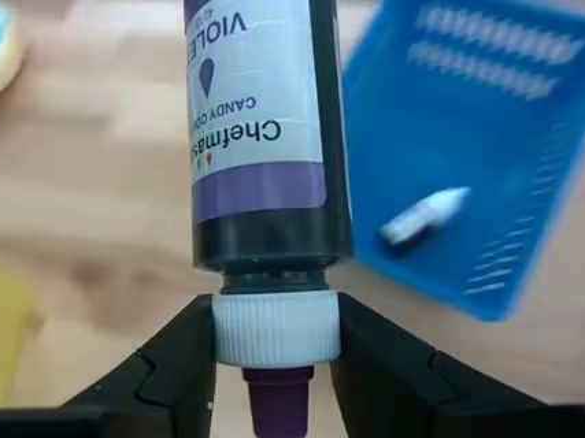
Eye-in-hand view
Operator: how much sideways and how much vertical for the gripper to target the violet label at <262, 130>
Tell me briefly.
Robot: About 5 millimetres left and 46 millimetres up.
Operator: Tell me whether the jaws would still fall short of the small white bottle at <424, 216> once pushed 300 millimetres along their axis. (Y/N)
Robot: N.
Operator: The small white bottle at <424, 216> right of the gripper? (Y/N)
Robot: Y.
